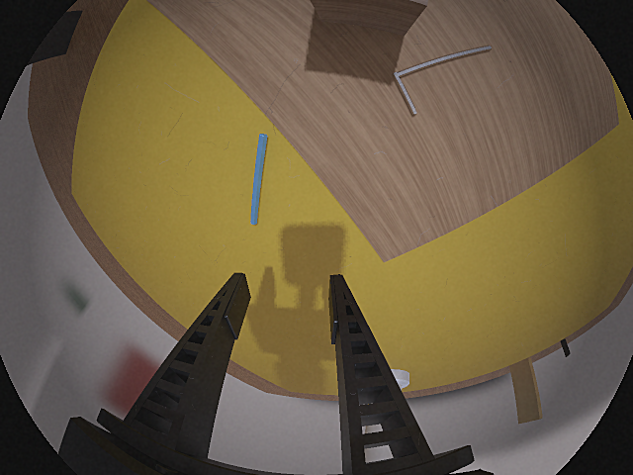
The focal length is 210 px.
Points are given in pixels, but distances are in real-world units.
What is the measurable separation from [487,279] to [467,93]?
157 mm

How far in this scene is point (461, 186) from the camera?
0.351 feet

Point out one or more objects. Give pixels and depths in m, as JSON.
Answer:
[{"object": "hex key", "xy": [429, 63], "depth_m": 0.069}]

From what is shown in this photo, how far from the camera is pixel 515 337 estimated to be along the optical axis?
202mm

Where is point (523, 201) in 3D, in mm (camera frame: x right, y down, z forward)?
(152, -26, 98)

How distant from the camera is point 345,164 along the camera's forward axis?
0.116 metres

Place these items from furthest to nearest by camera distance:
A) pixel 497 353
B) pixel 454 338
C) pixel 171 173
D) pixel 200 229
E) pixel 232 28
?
1. pixel 497 353
2. pixel 454 338
3. pixel 200 229
4. pixel 171 173
5. pixel 232 28

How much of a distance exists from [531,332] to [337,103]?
1.414 feet

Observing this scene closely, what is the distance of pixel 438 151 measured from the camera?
0.325 feet

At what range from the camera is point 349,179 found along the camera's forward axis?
0.122 metres

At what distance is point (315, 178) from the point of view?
126 mm

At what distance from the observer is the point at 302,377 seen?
400 mm

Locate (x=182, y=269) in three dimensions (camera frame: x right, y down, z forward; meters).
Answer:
(-0.167, 0.040, 0.223)

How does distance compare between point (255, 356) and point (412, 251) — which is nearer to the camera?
point (412, 251)

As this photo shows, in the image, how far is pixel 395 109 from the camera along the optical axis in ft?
0.300

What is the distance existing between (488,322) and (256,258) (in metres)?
0.279

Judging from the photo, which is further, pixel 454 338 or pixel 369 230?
pixel 454 338

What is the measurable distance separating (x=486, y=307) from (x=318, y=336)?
0.207m
